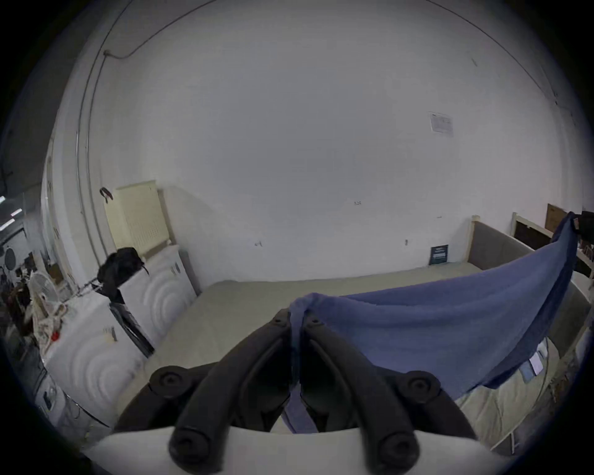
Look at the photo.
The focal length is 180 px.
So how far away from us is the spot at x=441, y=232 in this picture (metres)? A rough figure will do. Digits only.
0.96
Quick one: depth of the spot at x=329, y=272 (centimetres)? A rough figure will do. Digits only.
113
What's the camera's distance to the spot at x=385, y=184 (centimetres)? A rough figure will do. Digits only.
91
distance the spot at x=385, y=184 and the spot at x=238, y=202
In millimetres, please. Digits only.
890
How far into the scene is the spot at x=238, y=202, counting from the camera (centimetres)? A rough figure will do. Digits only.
103
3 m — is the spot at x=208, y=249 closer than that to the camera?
yes
